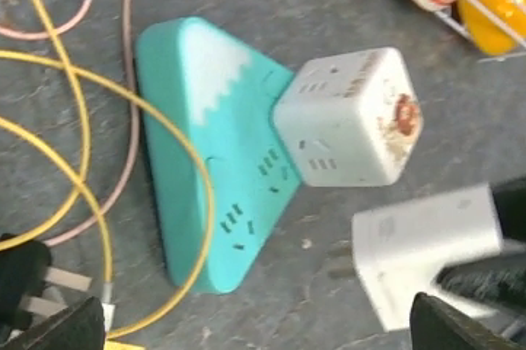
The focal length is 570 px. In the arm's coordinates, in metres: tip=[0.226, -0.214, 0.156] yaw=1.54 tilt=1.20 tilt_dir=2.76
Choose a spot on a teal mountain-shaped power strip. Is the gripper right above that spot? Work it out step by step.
Teal mountain-shaped power strip: at (214, 85)
Where the gripper would land: (43, 326)
Error right in the image ~ 0.055 m
Error up in the image ~ 0.116 m
Image right, in the arm's axes = (cos(yaw), sin(yaw)) = (cos(1.54), sin(1.54)) = (0.031, 1.000)
Image up, in the arm's axes = (-sin(yaw), cos(yaw)) = (-1.000, 0.031)
Move = error right * image right + error up * image up = 0.055 * (0.031, 1.000) + 0.116 * (-1.000, 0.031) = (-0.114, 0.059) m
Target = tip + move = (0.226, -0.214) + (-0.114, 0.059) = (0.112, -0.155) m
Distance to move = sqrt((-0.114)**2 + 0.059**2) = 0.128 m
Lined up (within 0.02 m)? 0.128 >= 0.02, so no
